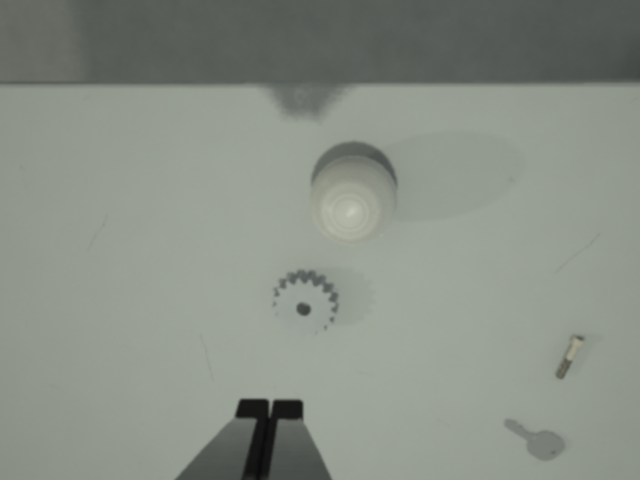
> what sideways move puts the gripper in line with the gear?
1 mm right.
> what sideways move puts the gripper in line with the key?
194 mm right.
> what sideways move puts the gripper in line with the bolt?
199 mm right.
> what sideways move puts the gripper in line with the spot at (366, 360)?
53 mm right.
